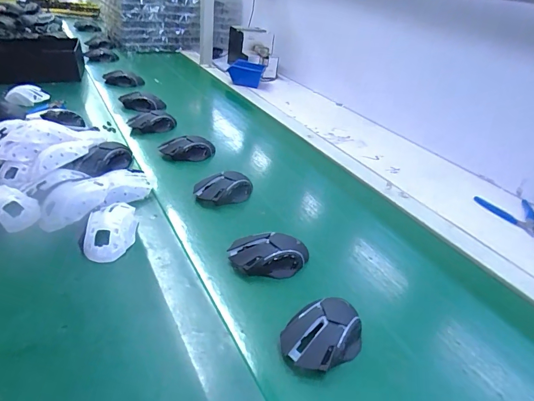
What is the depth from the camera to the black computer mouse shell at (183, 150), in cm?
74.7
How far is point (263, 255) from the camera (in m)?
0.493
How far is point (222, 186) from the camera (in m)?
0.620
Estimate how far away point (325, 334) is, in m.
0.392
